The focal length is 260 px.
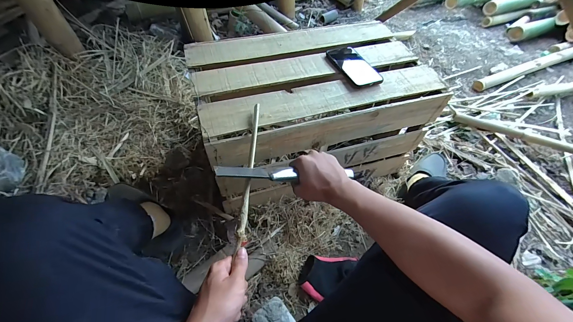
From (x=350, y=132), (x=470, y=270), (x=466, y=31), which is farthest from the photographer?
(x=466, y=31)

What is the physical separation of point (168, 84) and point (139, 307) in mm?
953

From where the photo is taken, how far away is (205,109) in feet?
1.771

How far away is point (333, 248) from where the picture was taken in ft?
2.384

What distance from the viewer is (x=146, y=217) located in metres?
0.566

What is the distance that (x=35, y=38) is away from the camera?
1179 millimetres

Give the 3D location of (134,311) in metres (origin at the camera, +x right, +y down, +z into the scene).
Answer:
(-0.175, 0.173, 0.294)

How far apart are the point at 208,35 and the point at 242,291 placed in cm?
121.3

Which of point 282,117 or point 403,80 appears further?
point 403,80

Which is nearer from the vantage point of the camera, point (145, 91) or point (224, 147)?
point (224, 147)

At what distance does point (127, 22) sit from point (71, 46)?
0.521 m

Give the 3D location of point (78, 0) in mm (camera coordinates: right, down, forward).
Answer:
(-1228, -948, 1513)

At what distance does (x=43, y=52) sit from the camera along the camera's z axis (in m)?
0.988

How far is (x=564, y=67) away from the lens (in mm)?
1333

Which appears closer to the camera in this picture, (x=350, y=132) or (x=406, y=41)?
(x=350, y=132)

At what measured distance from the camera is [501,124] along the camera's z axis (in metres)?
1.032

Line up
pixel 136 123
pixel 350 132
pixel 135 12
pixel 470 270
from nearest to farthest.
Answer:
pixel 470 270, pixel 350 132, pixel 136 123, pixel 135 12

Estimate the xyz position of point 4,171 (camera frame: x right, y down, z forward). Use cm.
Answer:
(-79.5, 2.9, 72.0)

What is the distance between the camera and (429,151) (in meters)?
0.942

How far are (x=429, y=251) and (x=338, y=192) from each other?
152 mm

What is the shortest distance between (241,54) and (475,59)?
4.708 feet

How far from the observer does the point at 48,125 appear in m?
0.876

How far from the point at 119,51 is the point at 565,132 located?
6.172 feet
